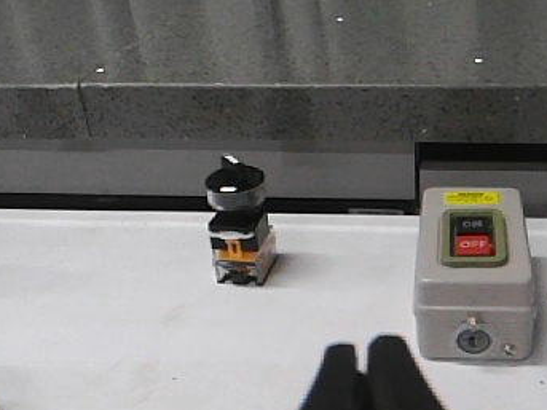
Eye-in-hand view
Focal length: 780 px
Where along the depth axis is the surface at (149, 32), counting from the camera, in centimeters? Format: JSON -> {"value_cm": 64.0}
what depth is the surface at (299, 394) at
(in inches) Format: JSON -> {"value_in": 15.2}
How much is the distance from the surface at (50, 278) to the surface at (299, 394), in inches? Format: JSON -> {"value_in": 7.7}
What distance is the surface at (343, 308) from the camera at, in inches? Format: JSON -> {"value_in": 17.4}
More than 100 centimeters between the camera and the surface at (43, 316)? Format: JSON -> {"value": false}
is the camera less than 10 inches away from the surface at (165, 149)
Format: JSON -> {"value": false}
